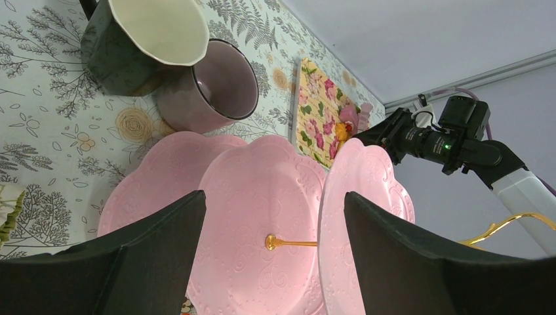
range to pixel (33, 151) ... 0.233 metres.
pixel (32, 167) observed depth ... 0.230 metres.
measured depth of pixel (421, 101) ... 0.598 metres.
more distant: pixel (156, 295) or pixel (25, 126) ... Pixel (25, 126).
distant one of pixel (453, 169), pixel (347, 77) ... Pixel (347, 77).
